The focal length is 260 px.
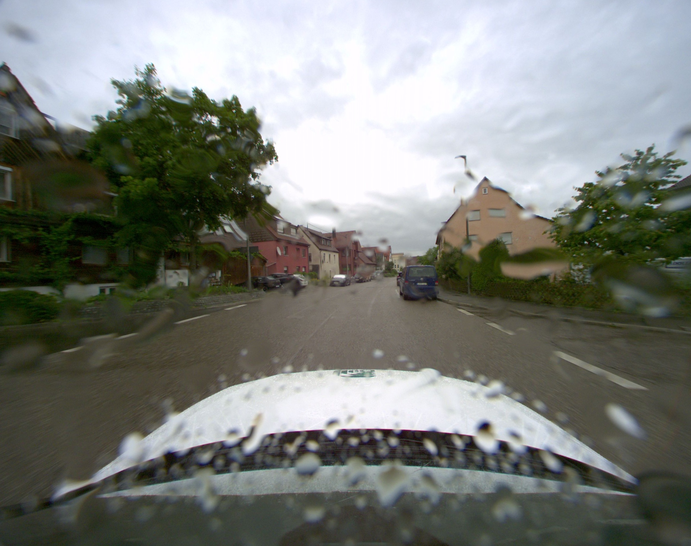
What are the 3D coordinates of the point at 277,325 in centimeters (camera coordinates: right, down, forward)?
(-220, 162, 783)

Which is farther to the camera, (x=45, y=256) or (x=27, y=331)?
(x=45, y=256)

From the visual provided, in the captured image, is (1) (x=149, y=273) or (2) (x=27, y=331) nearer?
(2) (x=27, y=331)

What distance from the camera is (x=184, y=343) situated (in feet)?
19.5

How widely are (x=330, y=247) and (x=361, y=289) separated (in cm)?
2278

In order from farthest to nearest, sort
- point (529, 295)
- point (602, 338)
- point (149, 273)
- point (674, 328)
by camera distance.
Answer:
point (149, 273) → point (529, 295) → point (674, 328) → point (602, 338)

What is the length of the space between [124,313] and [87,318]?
0.94 meters

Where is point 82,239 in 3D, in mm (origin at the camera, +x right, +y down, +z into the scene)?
(-12878, -1514, 12425)

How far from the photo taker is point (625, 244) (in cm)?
1096

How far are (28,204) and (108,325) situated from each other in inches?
294

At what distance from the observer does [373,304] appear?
1288cm

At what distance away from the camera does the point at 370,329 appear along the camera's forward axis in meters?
7.06

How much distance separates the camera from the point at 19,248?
426 inches

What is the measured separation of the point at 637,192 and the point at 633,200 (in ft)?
10.5

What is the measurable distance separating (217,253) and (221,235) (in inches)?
112

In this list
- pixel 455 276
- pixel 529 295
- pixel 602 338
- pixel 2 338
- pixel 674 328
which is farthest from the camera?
pixel 455 276

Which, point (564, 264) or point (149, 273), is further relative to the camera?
point (149, 273)

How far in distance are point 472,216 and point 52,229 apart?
30499mm

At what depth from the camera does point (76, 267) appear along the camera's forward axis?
1252cm

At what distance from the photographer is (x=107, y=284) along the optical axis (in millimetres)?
13796

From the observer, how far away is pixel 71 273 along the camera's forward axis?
1235 centimetres

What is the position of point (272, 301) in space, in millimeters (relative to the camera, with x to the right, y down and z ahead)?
(-4329, 1631, 14436)

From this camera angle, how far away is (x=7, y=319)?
7552 mm
